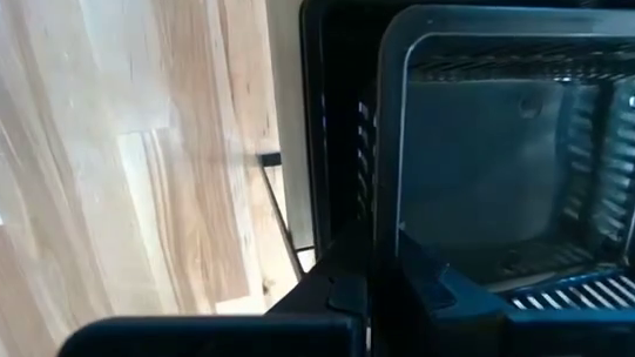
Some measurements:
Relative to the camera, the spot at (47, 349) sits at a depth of 33.6 cm.
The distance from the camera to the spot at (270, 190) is 33.5 cm.
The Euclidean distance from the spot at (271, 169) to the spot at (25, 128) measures 17.9 cm.
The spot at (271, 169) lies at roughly 33.4 cm from the camera.
